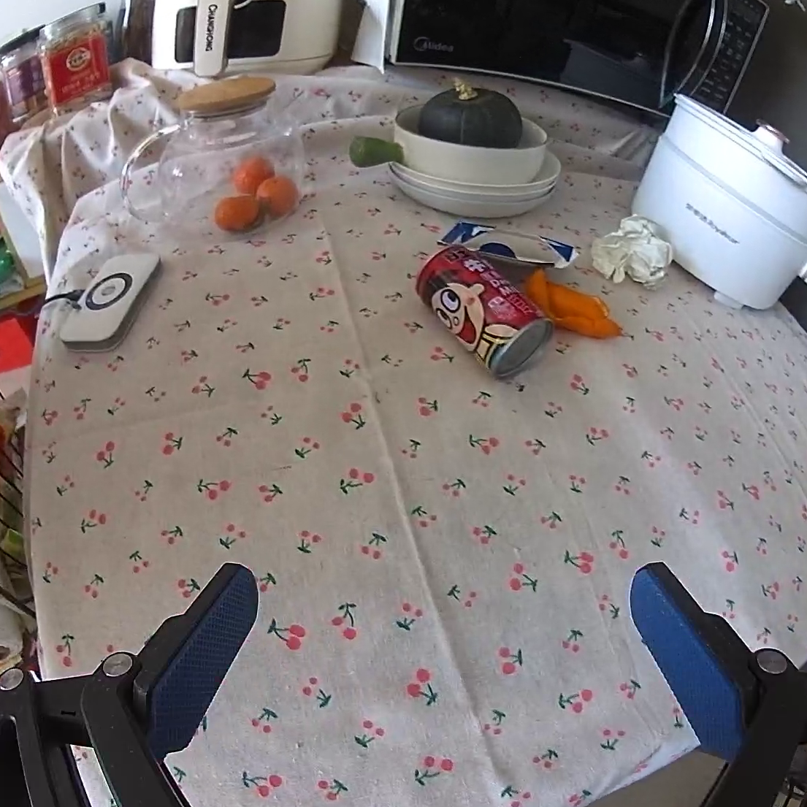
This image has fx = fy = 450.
### For my lab report, what is the width of the dented red cartoon-printed can (meters)? Answer in JSON.
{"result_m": 0.049}

### How long is the dented red cartoon-printed can, as best you can tell (meters)? Answer in JSON.
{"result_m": 0.095}

### What's the distance to the wooden lid from the camera position (meters)? Answer in JSON.
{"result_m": 0.247}

### What's the depth of the dented red cartoon-printed can in this frame (meters)? Answer in JSON.
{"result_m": 0.258}

